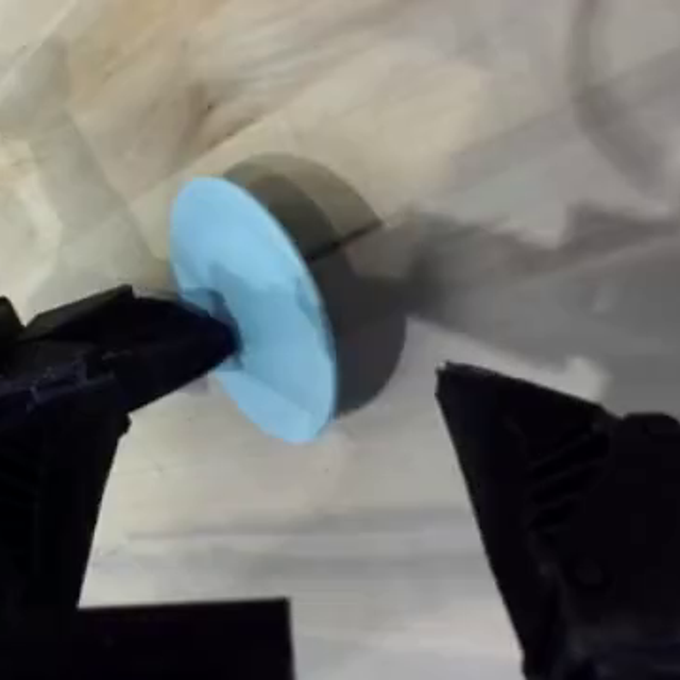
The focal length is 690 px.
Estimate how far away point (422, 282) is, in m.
0.250
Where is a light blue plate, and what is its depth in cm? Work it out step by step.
Location: (240, 271)
Endpoints: (198, 178), (313, 437)
Span in the image = sqrt((313 - 198)^2 + (437 - 178)^2) = 283 px
Physical span: about 11.3 cm
Distance = focal length * physical span / span in the image = 690 * 11.3 / 283 = 27.6 cm
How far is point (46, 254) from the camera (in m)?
0.405
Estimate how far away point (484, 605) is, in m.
0.276
